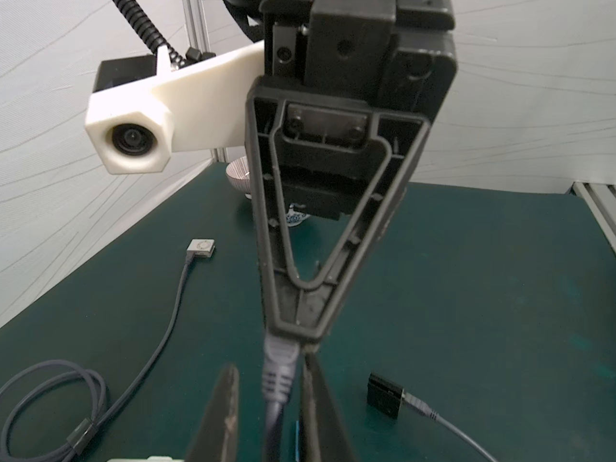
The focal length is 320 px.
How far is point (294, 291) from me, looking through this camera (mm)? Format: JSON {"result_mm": 89}
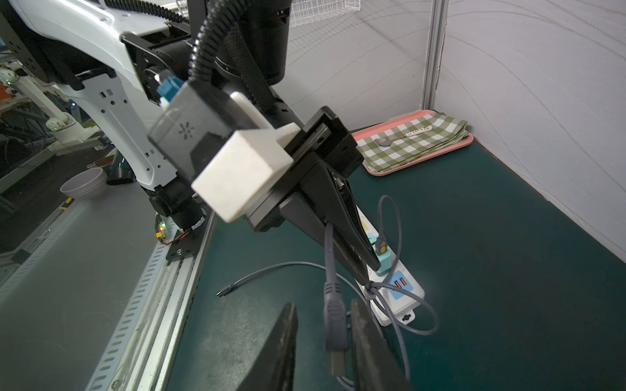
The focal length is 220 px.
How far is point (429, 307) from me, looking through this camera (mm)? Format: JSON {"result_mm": 342}
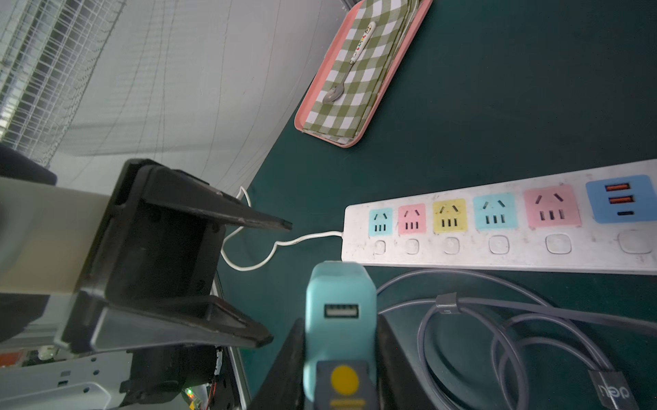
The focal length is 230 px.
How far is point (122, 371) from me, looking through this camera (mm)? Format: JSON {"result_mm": 319}
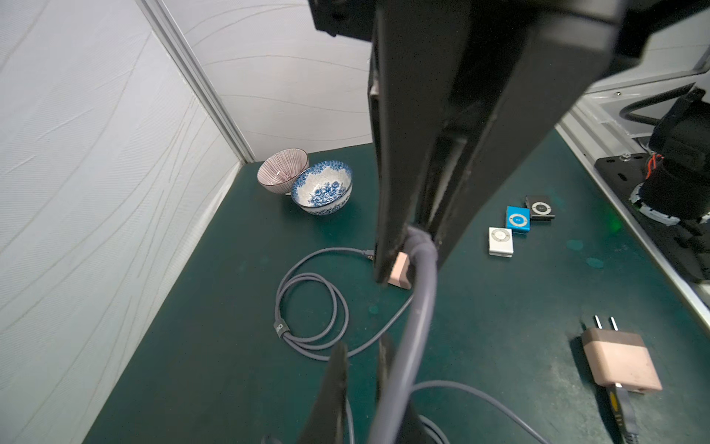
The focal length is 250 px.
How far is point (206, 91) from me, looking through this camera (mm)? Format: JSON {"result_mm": 587}
